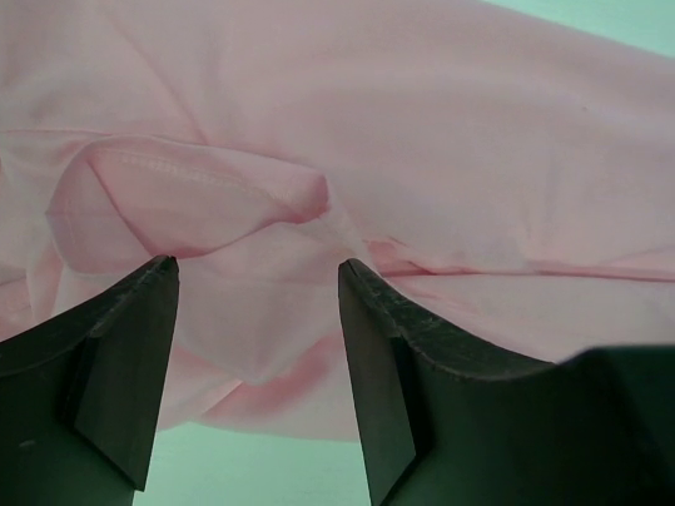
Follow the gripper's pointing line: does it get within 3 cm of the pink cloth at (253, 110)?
Yes.
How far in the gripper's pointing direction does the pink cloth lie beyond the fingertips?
Roughly 9.7 cm.
